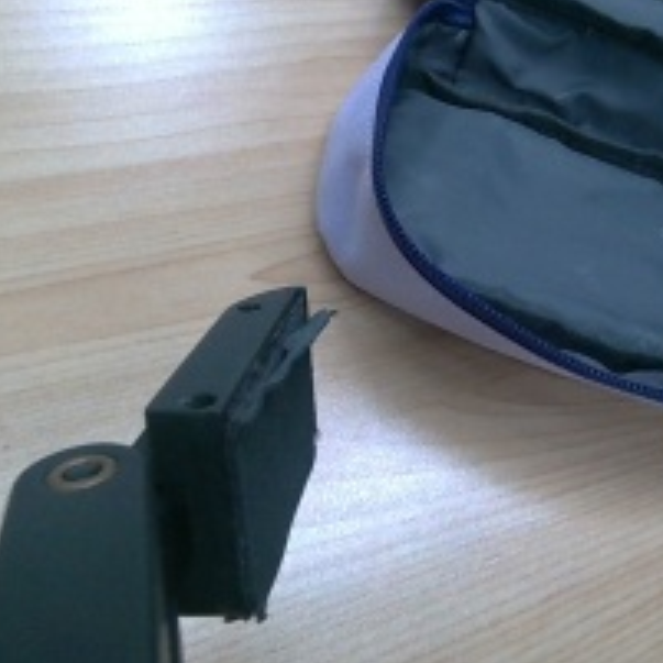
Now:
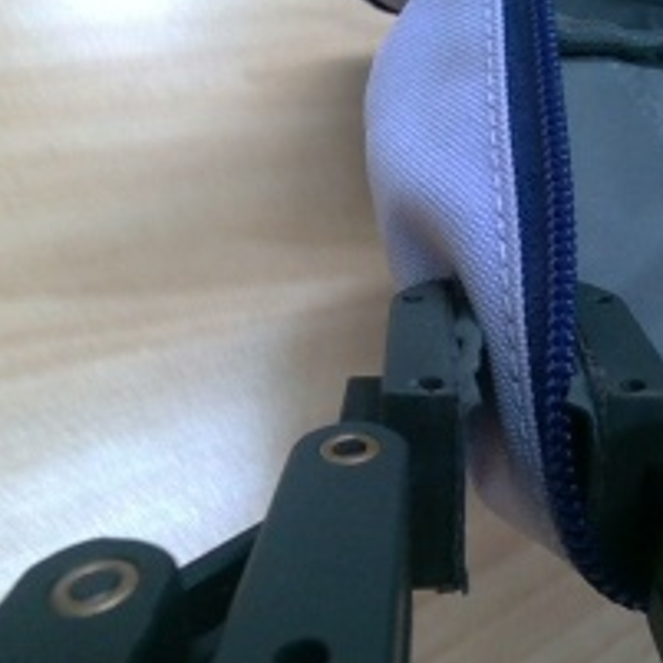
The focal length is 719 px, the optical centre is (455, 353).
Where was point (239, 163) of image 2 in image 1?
hidden
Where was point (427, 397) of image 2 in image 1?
on the gripper
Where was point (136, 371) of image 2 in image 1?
hidden
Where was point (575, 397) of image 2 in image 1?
on the gripper
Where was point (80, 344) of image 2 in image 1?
hidden
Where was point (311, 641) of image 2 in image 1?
on the gripper
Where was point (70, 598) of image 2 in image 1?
on the gripper
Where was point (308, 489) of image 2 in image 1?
on the gripper
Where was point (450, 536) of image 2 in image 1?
on the gripper
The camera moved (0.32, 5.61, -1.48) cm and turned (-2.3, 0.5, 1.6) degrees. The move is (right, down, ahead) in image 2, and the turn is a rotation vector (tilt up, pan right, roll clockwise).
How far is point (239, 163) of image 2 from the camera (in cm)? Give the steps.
In image 1: hidden, so can't triangulate
Depth ≈ 20.2 cm
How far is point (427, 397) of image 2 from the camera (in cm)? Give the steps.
In image 1: it moves with the camera, so can't triangulate
Depth ≈ 7.9 cm
